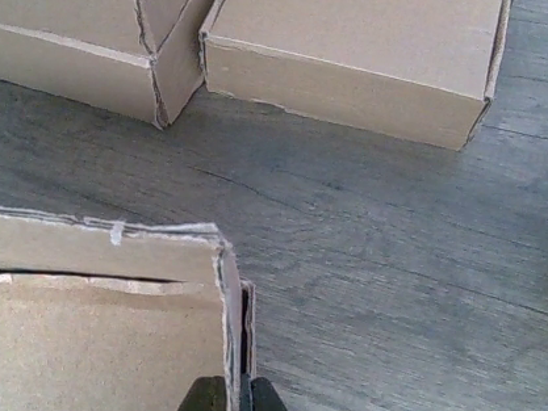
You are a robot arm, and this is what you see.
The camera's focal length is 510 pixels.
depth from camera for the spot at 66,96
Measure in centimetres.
36.3 centimetres.
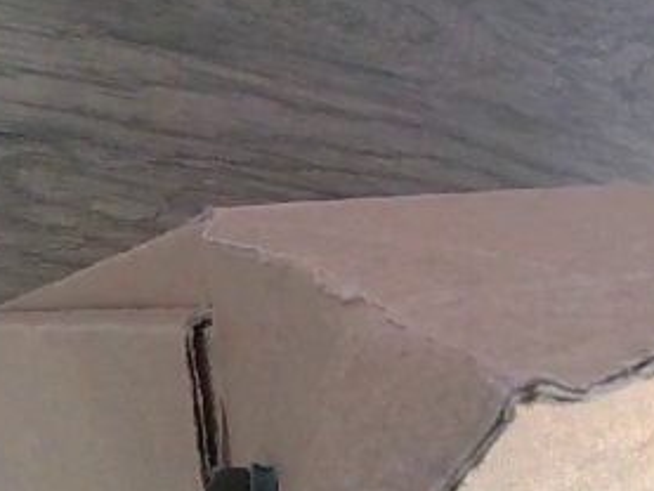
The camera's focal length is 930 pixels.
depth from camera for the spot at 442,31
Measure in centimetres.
36.0 centimetres.
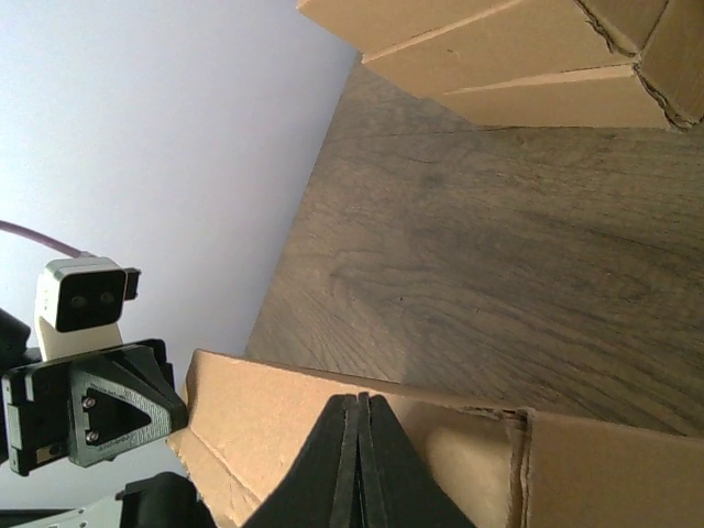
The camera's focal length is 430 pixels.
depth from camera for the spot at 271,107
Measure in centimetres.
73.5 centimetres.
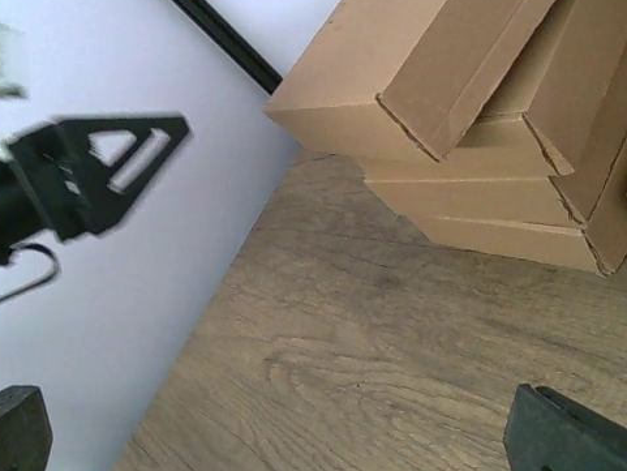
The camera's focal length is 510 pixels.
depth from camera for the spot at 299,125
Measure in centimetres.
41.4 centimetres.
